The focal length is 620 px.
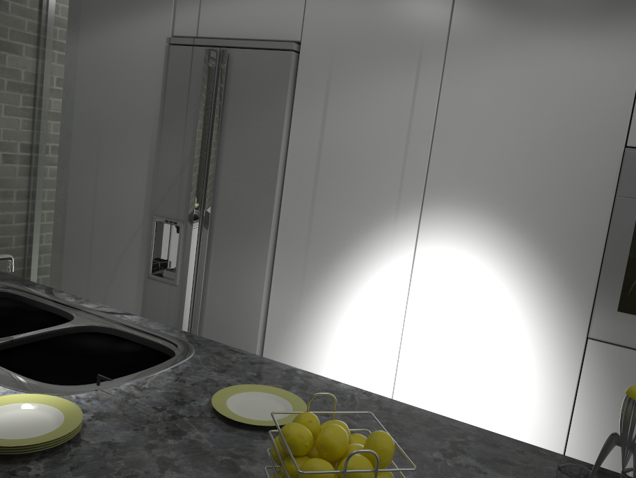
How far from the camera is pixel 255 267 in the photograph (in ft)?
9.51

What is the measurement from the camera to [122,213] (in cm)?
333

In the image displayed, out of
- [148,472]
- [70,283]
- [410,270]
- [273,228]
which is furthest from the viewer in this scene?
[70,283]

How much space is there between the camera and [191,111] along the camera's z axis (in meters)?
3.01

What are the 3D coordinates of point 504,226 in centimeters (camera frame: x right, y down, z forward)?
(72, -5, 238)

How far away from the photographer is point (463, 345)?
2491 mm

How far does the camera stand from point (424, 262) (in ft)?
8.34

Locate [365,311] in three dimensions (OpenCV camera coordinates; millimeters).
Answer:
(207, 313, 2685)

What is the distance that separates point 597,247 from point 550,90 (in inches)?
23.5

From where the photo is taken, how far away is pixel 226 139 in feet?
9.60

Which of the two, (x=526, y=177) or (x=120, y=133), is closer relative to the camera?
(x=526, y=177)

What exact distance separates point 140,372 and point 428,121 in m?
1.55

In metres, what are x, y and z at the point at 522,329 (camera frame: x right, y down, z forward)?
(0.79, 0.35, 2.37)

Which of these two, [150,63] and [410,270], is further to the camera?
[150,63]

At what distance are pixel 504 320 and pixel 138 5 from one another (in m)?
2.38

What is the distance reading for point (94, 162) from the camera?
341 cm

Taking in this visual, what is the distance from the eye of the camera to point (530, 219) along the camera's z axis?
233 cm

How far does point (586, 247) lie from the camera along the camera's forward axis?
2247mm

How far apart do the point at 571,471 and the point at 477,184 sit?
1407 millimetres

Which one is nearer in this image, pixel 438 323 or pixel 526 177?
pixel 526 177

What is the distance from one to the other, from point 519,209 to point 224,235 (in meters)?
1.37

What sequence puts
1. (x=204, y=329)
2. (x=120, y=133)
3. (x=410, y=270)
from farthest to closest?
(x=120, y=133), (x=204, y=329), (x=410, y=270)

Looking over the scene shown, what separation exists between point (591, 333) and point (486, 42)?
3.80 ft
